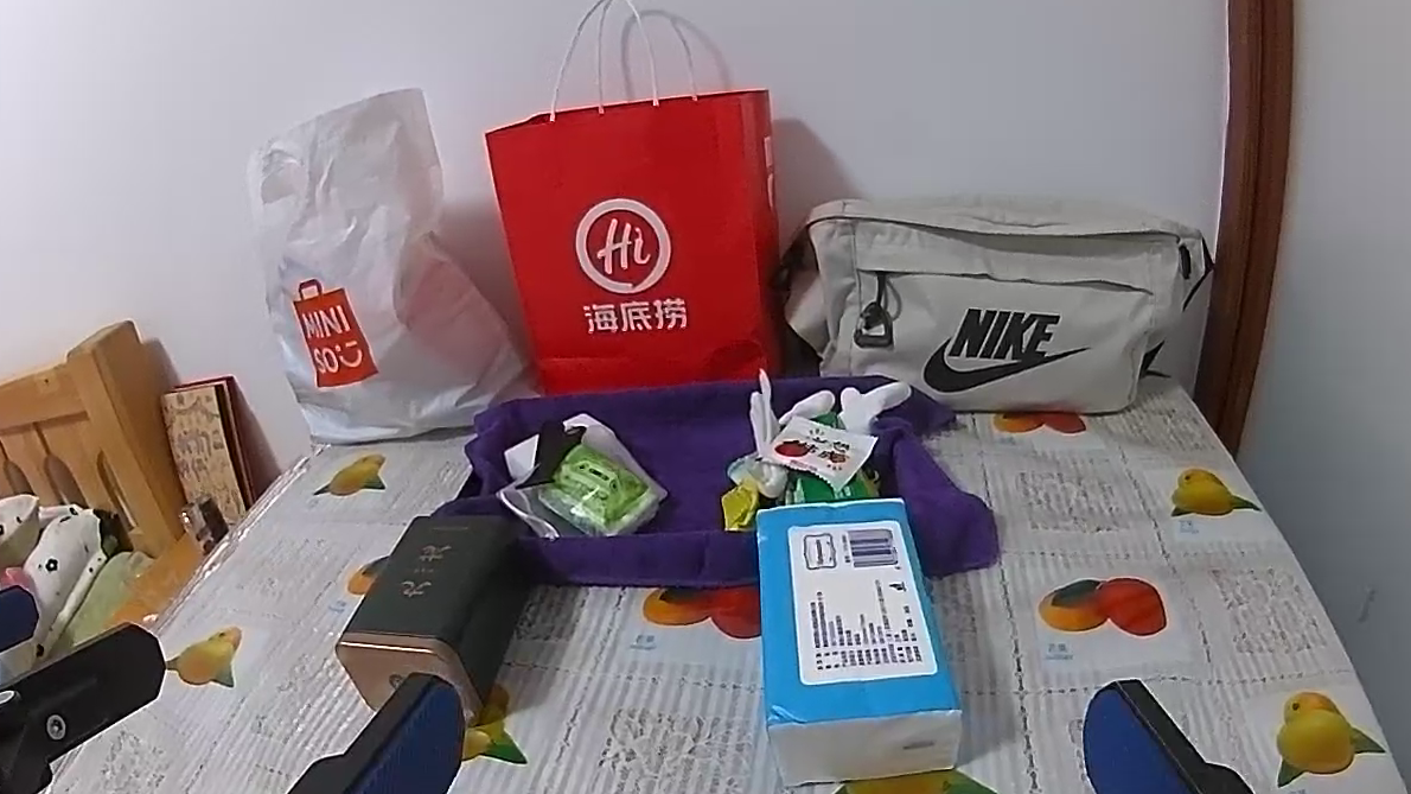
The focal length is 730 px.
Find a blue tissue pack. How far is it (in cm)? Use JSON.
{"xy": [862, 700], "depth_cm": 31.6}
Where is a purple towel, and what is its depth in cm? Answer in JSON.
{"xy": [684, 432], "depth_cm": 62.3}
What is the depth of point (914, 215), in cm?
57.7
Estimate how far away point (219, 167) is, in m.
0.667
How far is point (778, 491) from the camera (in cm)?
48.3
